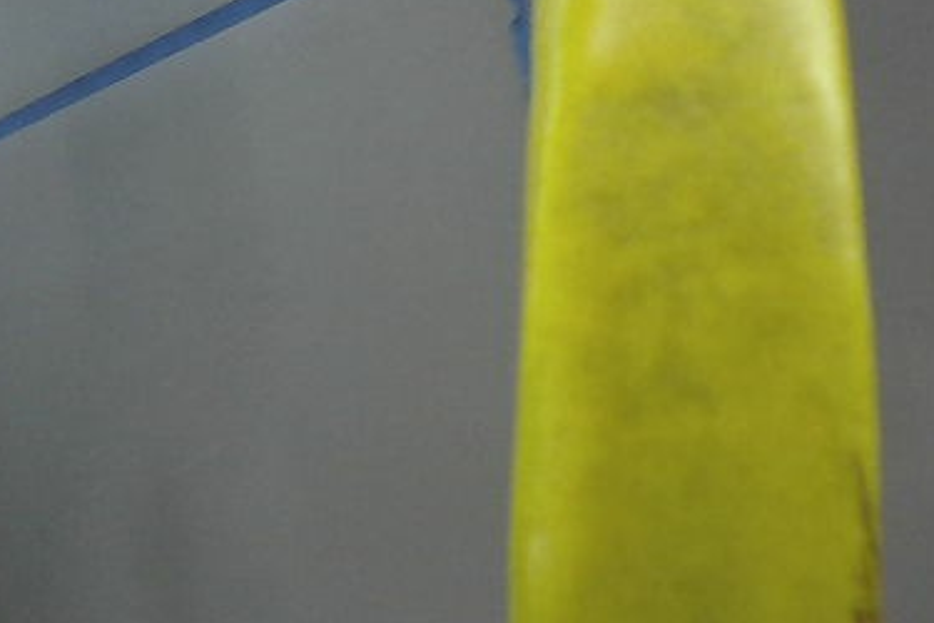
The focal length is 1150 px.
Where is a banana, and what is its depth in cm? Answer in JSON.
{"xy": [698, 566], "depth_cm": 10.7}
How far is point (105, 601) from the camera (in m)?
0.498
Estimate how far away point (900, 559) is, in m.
0.302
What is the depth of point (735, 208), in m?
0.116
